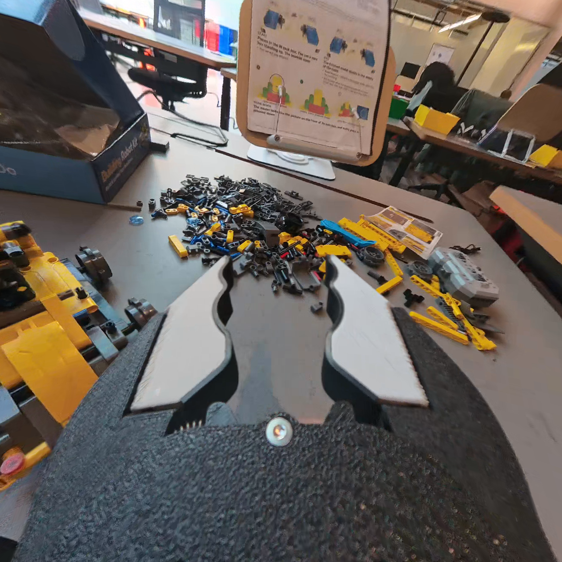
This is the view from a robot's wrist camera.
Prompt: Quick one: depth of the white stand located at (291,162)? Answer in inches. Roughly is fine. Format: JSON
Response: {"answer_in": 23}

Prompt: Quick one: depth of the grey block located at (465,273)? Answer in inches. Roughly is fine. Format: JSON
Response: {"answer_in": 13}

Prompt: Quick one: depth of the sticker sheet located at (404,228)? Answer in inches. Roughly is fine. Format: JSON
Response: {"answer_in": 19}

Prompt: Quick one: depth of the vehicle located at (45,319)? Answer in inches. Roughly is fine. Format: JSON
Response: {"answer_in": 6}

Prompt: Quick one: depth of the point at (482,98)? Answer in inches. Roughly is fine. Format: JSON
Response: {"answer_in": 71}

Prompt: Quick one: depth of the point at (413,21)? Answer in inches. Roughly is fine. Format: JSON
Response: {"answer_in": 185}

